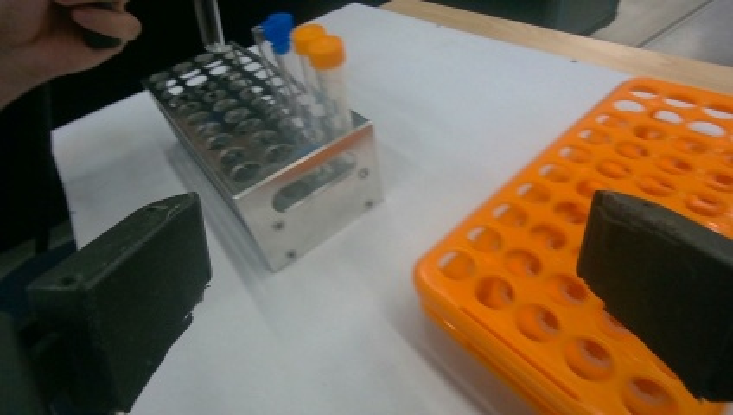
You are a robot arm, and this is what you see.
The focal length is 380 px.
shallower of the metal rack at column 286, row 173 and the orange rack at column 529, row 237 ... the orange rack
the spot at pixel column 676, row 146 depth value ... 0.225 metres
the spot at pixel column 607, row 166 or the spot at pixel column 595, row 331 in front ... the spot at pixel column 595, row 331
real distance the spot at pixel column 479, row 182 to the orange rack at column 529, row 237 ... 0.109 metres
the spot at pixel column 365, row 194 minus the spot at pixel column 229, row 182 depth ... 0.057 metres
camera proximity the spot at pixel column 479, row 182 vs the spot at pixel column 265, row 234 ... the spot at pixel column 265, row 234
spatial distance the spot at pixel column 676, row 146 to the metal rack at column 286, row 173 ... 0.236 metres
